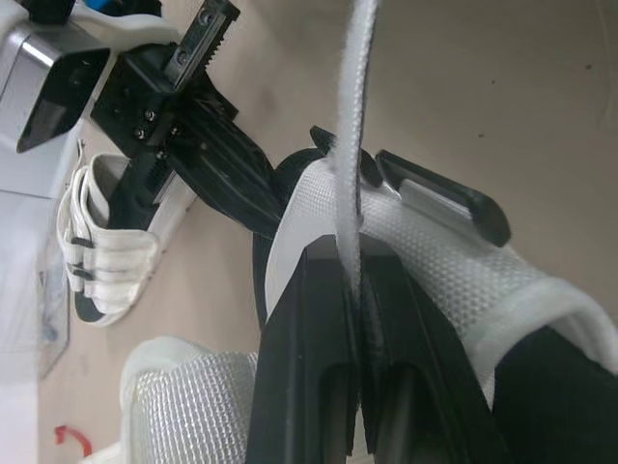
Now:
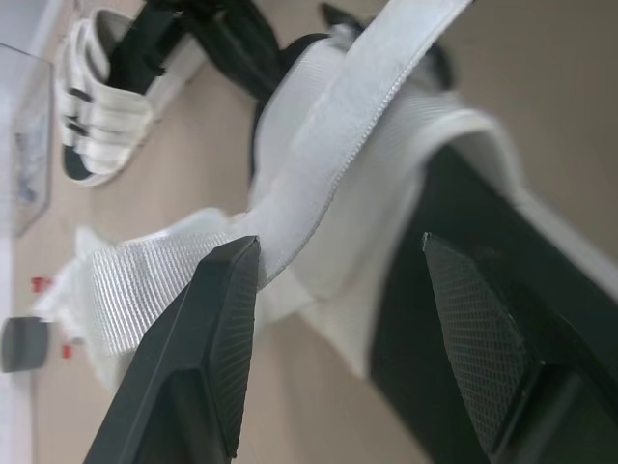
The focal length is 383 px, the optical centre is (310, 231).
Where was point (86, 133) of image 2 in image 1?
[93, 277]
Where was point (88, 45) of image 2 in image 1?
[88, 192]
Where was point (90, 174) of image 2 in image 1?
[102, 315]
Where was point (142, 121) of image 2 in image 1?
[148, 255]
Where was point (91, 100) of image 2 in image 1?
[93, 245]
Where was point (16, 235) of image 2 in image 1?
[41, 377]
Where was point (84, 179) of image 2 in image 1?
[97, 320]
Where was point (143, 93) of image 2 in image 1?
[145, 228]
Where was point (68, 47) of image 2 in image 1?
[70, 197]
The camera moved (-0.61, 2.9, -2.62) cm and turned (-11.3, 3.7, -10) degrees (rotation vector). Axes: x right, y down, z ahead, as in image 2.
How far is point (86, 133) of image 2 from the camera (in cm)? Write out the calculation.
In image 1: (93, 277)
Lens distortion: small
Corrected for the turn = (93, 277) rotated by (11.3, -3.7, 10) degrees = (59, 159)
Parallax in x = 59 - 86 = -27 px
Pixels from centre = 59 - 310 = -251 px
Depth = (focal length * move right - pixels from centre * move ahead) / parallax = (383 * (-0.61) - (-251) * (-2.62)) / (-27) = (-233.63 - 657.62) / (-27) = -891.25 / (-27) = 33.0 cm
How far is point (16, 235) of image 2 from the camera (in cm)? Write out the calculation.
In image 1: (41, 377)
Lens distortion: small
Corrected for the turn = (41, 377) rotated by (11.3, -3.7, 10) degrees = (0, 251)
Parallax in x = 0 - 16 = -16 px
Pixels from centre = 0 - 310 = -310 px
Depth = (focal length * move right - pixels from centre * move ahead) / parallax = (383 * (-0.61) - (-310) * (-2.62)) / (-16) = (-233.63 - 812.2) / (-16) = -1045.83 / (-16) = 65.4 cm
